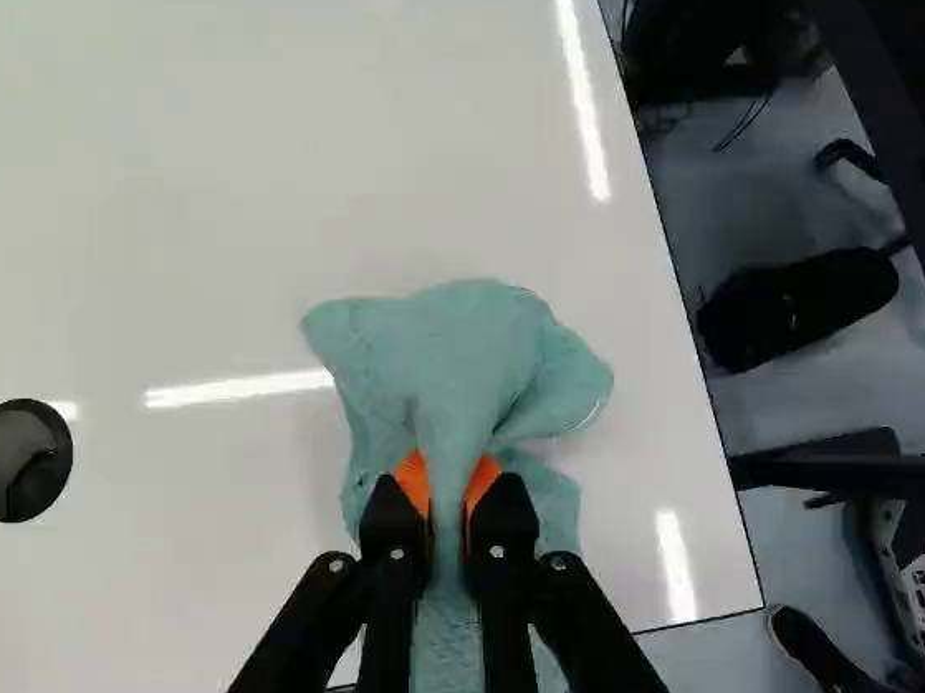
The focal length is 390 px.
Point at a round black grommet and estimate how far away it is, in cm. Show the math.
Position in the image: (19, 462)
Endpoints: (18, 399), (18, 521)
Size in pixels = 521 - 399 = 122 px
True size ≈ 9.0 cm
Distance = focal length · true size / size in pixels = 390 · 9.0 / 122 = 28.8 cm
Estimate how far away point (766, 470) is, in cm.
93.6
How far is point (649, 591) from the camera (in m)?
0.265
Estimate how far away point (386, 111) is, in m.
0.314
